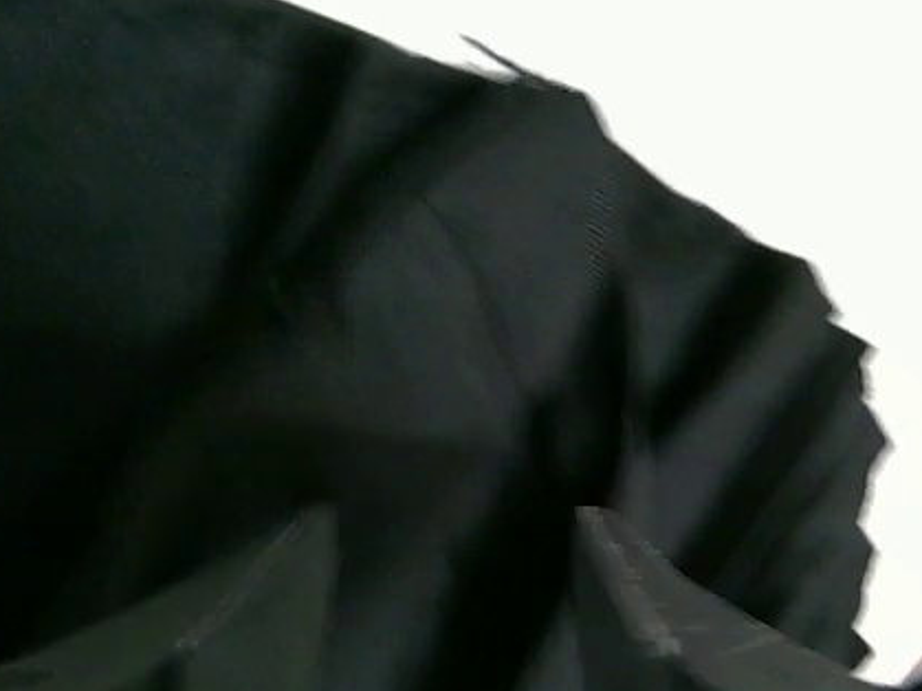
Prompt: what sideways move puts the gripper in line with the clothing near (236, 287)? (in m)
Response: left: 0.039

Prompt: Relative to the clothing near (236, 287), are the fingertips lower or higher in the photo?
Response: lower

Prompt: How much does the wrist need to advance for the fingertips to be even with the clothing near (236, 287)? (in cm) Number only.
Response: 3.4

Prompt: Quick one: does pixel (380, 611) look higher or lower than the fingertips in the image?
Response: lower

